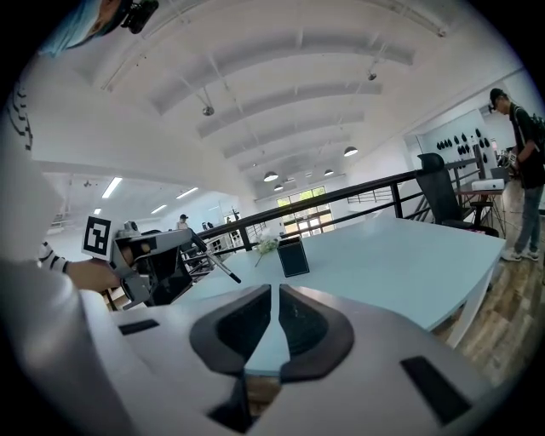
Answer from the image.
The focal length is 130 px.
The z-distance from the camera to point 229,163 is 525 centimeters.
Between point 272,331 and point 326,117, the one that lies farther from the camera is point 326,117.
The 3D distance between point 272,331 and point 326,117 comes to 573 centimeters.
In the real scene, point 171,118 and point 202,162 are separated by 154 centimeters, point to point.
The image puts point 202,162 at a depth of 349 centimeters.
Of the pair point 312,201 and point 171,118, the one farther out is point 171,118.
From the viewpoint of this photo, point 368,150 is 450 centimeters away.
